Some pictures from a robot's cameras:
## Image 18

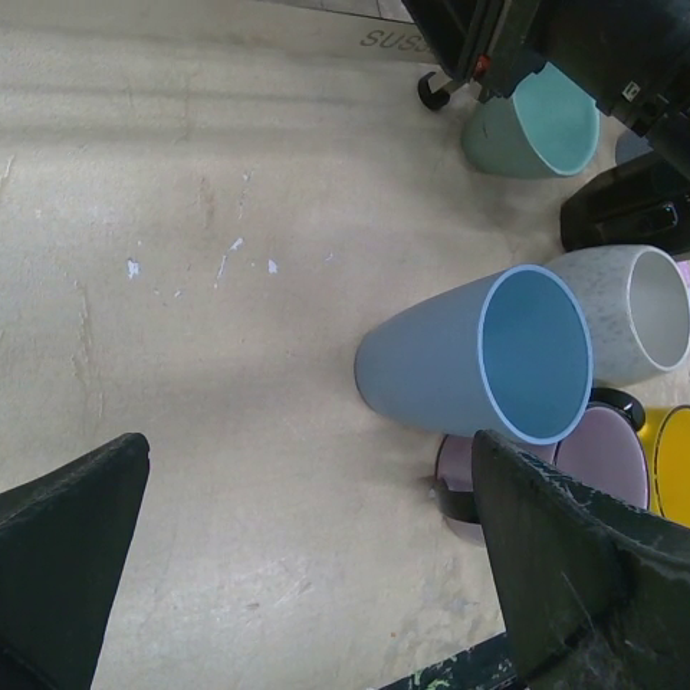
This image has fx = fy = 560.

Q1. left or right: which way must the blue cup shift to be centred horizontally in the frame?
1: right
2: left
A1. 2: left

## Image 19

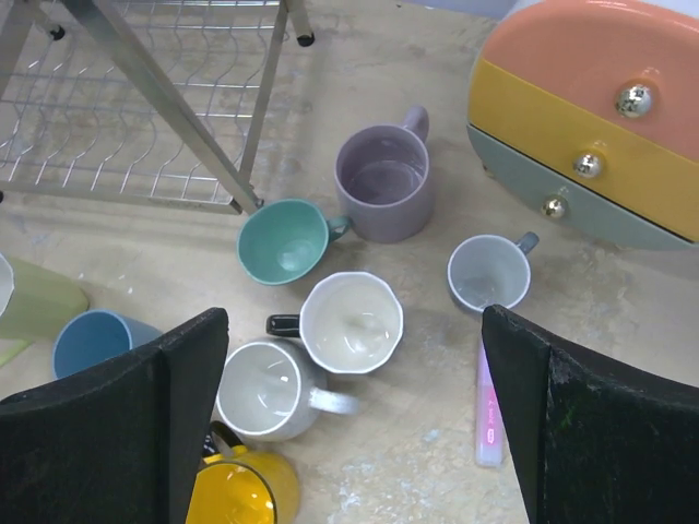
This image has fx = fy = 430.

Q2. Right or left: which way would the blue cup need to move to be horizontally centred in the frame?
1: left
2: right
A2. 2: right

